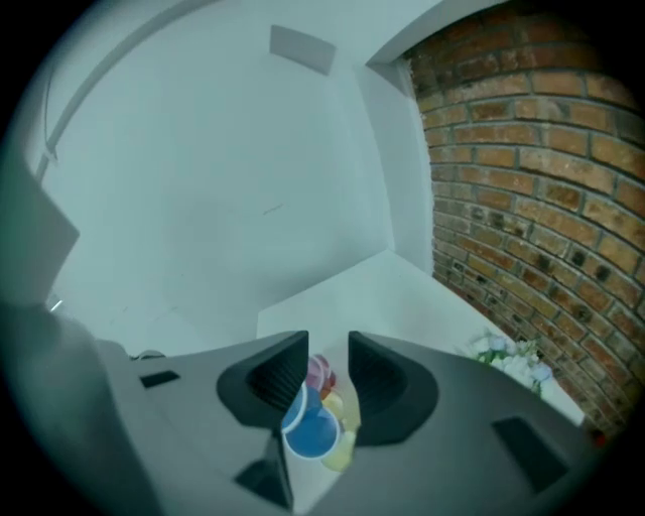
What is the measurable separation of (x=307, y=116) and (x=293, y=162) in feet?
0.586

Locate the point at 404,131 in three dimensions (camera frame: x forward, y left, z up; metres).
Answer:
(0.386, -0.246, 0.413)

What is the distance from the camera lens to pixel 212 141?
0.360 metres

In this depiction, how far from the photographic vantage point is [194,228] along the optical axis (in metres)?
0.455

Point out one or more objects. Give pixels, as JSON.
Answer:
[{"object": "blue cup", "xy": [312, 433]}]

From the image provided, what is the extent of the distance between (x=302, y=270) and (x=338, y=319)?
0.982ft

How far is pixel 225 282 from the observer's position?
1.887ft

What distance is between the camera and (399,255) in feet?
1.969

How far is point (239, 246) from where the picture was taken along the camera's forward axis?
0.539 meters

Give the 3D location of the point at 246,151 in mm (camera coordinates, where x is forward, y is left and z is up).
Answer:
(415, 280, 355)

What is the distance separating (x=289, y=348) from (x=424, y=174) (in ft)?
2.111

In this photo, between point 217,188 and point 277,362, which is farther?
point 217,188

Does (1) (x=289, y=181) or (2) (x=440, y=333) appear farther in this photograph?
(1) (x=289, y=181)

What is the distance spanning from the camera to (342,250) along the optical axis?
67.5cm

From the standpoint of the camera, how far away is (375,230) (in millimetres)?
656

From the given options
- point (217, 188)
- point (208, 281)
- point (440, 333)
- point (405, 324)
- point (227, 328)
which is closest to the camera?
point (440, 333)

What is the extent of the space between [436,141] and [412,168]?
4.97 inches

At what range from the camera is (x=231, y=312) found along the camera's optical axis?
64.0 cm
